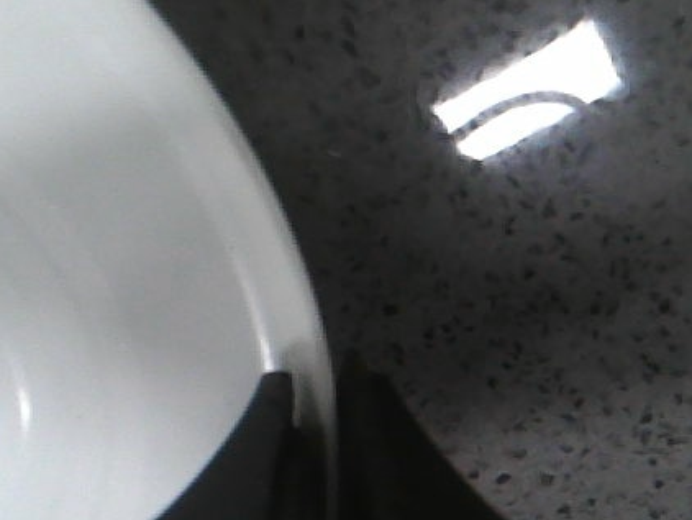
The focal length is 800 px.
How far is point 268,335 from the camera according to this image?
133mm

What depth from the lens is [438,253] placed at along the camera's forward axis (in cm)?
13.2

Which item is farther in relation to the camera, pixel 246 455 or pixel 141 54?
pixel 141 54

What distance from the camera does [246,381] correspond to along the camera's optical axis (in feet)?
0.439

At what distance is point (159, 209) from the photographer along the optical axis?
0.419 ft

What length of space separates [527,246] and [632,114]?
0.085ft

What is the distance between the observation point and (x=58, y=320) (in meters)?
0.133

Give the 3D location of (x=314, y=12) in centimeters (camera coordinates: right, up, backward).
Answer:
(-0.5, 3.7, -12.0)

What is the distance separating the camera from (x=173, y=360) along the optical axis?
13.4 centimetres

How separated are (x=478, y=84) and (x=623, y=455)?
7.1cm

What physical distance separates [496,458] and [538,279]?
0.112 feet

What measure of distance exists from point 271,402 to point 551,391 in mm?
55

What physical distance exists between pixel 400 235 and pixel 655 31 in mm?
49

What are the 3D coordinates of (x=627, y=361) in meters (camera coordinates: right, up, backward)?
(0.048, -0.017, -0.138)

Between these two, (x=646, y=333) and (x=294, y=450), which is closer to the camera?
(x=294, y=450)

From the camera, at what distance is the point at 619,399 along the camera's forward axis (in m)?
0.140

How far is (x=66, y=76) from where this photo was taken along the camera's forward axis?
122 mm

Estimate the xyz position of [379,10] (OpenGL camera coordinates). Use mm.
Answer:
(5, 37, -120)

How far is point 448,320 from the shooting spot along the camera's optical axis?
5.36 inches

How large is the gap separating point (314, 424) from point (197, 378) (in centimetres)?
2.2

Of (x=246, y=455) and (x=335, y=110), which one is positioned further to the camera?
(x=335, y=110)
